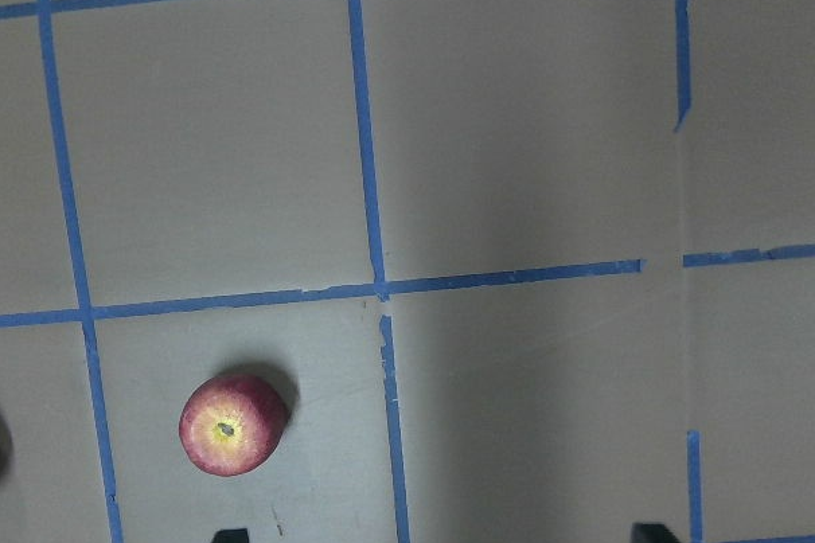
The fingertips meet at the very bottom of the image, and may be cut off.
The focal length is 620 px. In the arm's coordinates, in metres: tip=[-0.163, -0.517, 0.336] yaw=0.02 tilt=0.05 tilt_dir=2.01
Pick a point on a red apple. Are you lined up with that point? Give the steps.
Red apple: pixel (231, 424)
Spot straight below the gripper: (415, 356)
Offset right in the picture: about -0.134 m
Offset up in the picture: about -0.038 m
Picture right, in the arm's axes = (cos(yaw), sin(yaw)) = (cos(0.02), sin(0.02)) = (1.000, 0.020)
Picture up, in the arm's axes = (-sin(yaw), cos(yaw)) = (-0.020, 1.000)
Move = offset right * picture right + offset up * picture up = -0.134 * (1.000, 0.020) + (-0.038) * (-0.020, 1.000) = (-0.133, -0.041) m
New position = tip + move = (-0.163, -0.517) + (-0.133, -0.041) = (-0.296, -0.558) m
Distance to move = sqrt((-0.133)^2 + (-0.041)^2) = 0.139 m
Lined up (within 0.02 m)? 0.139 >= 0.02, so no
